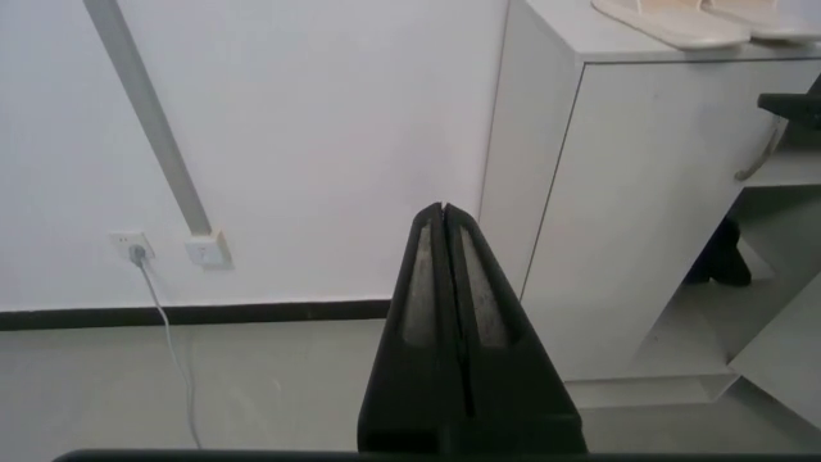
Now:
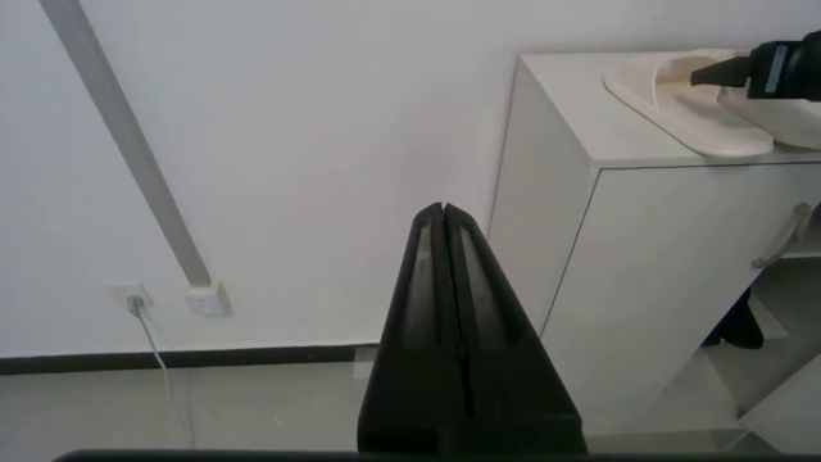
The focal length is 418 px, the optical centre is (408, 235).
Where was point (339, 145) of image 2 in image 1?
[338, 84]
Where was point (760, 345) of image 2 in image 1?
[747, 283]
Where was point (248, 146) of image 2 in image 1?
[250, 84]
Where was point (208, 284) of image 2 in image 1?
[209, 232]
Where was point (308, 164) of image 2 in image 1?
[308, 104]
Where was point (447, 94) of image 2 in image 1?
[442, 32]
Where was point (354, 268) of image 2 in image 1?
[352, 217]
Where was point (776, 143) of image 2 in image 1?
[753, 37]
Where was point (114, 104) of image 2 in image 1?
[120, 37]
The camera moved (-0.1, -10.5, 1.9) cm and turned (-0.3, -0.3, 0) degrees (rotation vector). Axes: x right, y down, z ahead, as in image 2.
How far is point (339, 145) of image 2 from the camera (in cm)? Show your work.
In image 1: (338, 84)
Lens distortion: small
With the camera's turn undone = (338, 84) rotated by (0.3, 0.3, 0) degrees = (340, 82)
Shift in y = 82 - 145 = -63 px
Pixels from centre = 82 - 235 = -153 px
Depth = (focal length * move down - pixels from centre * move ahead) / shift = (418 * (-10.5) - (-153) * 1.9) / (-63) = (-4389 - (-290.7)) / (-63) = -4098.3 / (-63) = 65.1 cm
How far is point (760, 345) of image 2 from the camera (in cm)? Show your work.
In image 1: (747, 283)
Lens distortion: too large to triangulate
Depth by eye ≈ 68.9 cm
